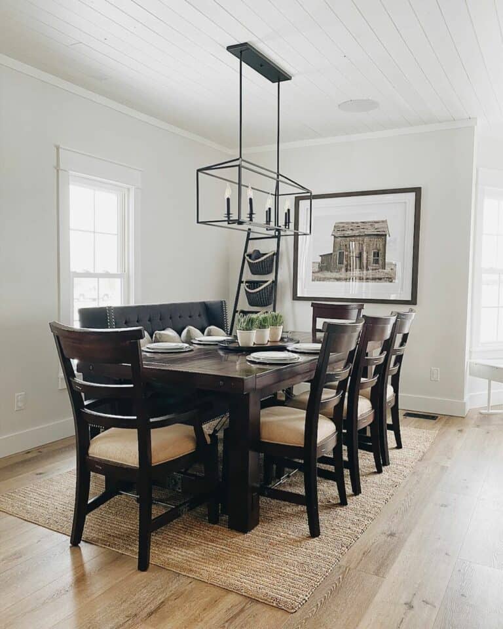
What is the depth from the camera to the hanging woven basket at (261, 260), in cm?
553.5
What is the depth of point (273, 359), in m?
2.705
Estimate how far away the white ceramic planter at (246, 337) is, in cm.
310.5
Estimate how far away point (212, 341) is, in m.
3.428
